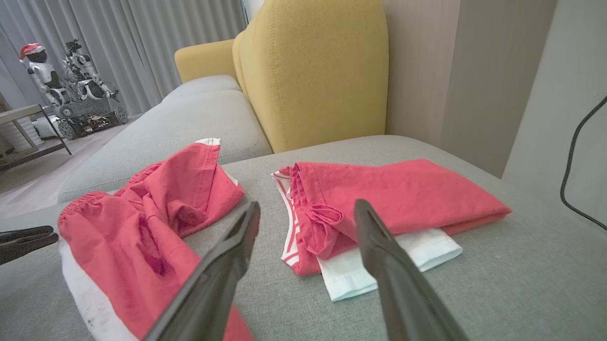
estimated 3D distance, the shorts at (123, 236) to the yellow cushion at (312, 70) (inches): 18
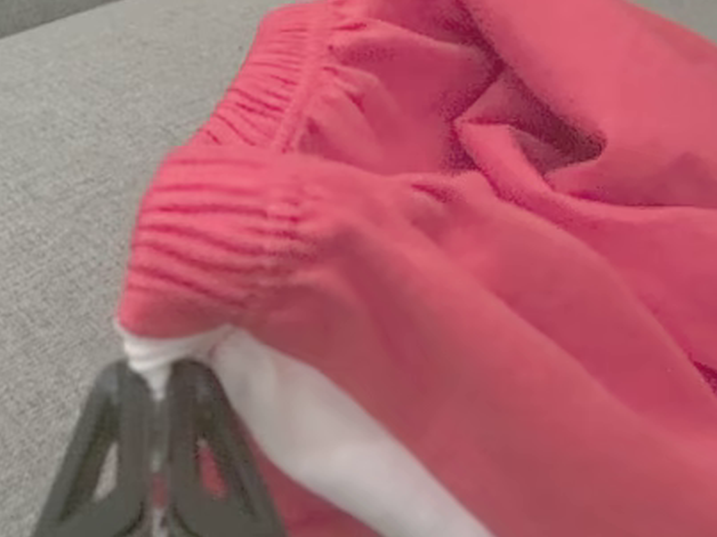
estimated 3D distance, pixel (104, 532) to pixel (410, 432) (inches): 2
